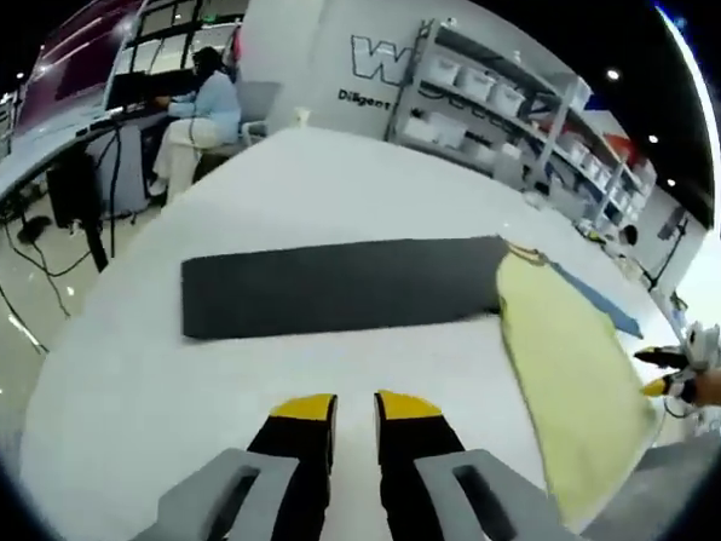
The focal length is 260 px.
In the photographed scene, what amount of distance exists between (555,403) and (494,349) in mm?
91

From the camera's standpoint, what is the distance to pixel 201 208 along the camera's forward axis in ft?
0.883

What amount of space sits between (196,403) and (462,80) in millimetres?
2464

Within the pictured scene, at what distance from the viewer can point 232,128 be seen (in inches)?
57.28

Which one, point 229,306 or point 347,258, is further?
point 347,258

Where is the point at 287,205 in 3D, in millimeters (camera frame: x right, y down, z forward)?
(-96, -86, 321)

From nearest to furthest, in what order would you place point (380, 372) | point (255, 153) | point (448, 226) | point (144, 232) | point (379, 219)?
point (380, 372), point (144, 232), point (379, 219), point (448, 226), point (255, 153)

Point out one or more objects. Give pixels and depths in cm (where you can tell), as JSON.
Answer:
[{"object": "table", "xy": [125, 398]}, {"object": "dark sleeve", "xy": [336, 285], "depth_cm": 22.5}]

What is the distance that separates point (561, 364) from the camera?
0.209m

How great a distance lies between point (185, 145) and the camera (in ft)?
4.231

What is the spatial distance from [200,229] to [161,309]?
116mm

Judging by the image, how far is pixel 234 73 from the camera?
1.554 m

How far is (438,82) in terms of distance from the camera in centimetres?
158.3

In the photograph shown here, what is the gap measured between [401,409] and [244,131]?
1861 mm

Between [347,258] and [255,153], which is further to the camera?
[255,153]

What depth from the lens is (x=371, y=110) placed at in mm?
2222

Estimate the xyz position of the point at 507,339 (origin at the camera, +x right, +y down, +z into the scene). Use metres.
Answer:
(0.144, 0.067, 0.215)

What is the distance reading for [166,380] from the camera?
0.115m
